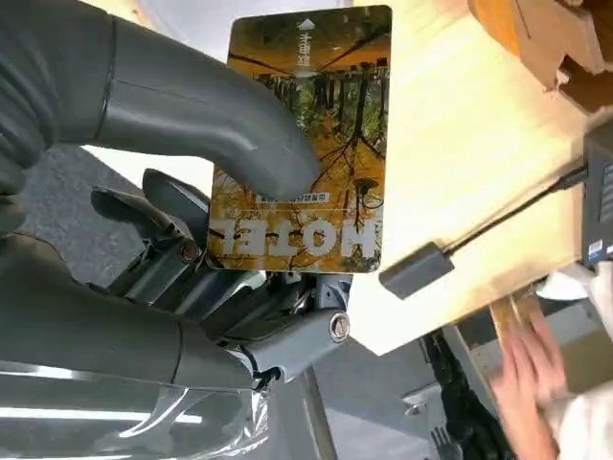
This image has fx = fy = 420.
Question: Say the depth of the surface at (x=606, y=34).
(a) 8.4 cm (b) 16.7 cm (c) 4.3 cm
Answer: (b) 16.7 cm

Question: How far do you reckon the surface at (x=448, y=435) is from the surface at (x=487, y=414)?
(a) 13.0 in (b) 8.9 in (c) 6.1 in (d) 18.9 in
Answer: (b) 8.9 in

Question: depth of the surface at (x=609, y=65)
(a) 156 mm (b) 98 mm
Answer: (a) 156 mm

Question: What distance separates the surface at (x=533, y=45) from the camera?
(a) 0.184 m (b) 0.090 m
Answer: (a) 0.184 m

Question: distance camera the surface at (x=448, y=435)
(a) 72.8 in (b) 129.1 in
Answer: (a) 72.8 in

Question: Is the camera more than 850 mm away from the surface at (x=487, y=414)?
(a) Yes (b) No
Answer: (a) Yes

